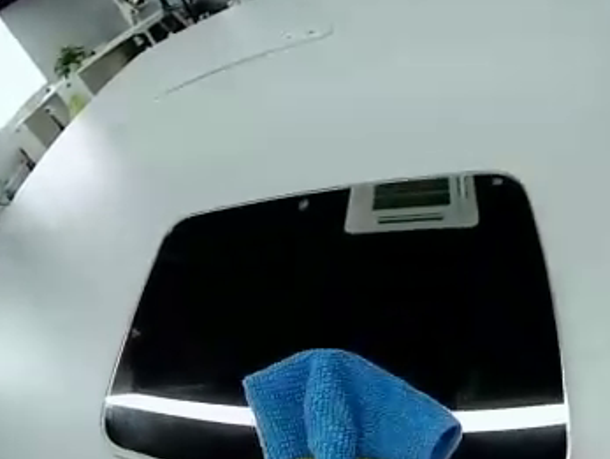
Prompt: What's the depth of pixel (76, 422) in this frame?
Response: Maybe 17.9 cm.

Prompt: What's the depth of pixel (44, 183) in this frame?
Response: Maybe 49.8 cm.

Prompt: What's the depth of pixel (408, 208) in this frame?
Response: Maybe 18.9 cm.

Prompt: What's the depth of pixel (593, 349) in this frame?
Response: Maybe 11.3 cm.

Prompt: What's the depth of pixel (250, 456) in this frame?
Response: Maybe 13.2 cm.

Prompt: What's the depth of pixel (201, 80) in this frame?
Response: Maybe 46.5 cm.

